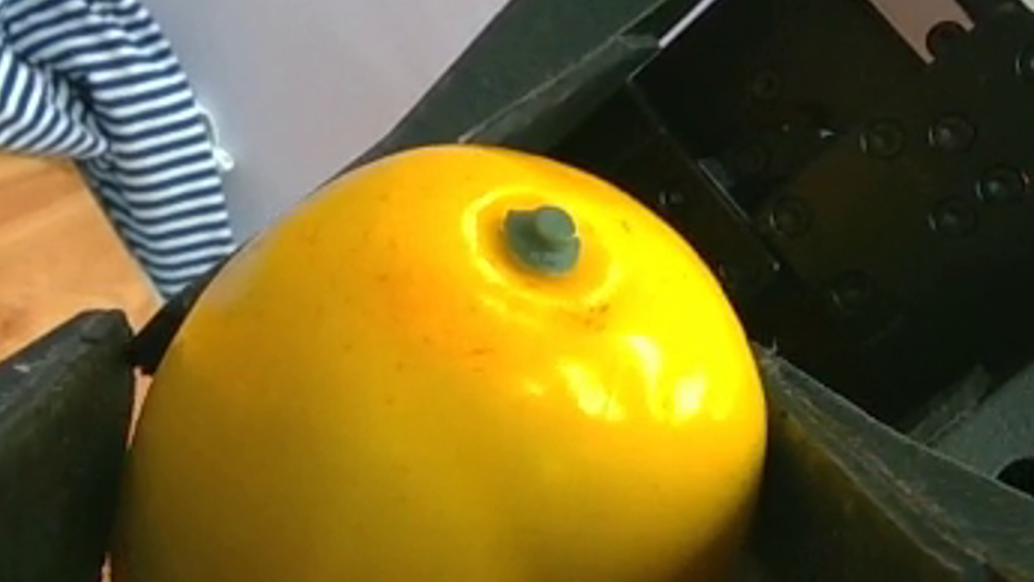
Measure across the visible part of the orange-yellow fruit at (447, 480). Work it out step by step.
Physical size ~ 6.1 cm
Edge pixels: (139, 419), (739, 539)
Apparent size = sqrt((739 - 139)**2 + (539 - 419)**2) = 612 px
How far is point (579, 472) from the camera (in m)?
0.10
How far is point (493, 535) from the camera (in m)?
0.10
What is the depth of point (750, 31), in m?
0.18
